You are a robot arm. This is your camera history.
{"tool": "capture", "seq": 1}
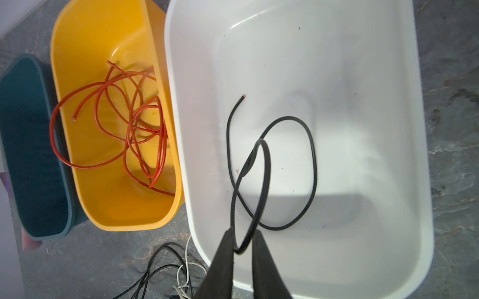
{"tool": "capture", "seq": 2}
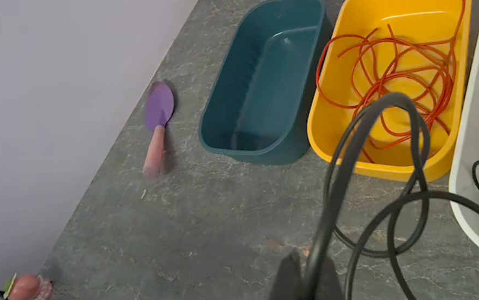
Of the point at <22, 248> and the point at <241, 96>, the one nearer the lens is the point at <241, 96>.
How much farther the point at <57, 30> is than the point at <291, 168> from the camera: 0.238 m.
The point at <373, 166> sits 0.347 m from the camera.
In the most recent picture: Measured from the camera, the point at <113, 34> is 0.794 m away.
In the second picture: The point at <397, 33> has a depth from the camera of 0.452 m.
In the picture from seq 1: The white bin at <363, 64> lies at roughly 0.134 m from the camera.
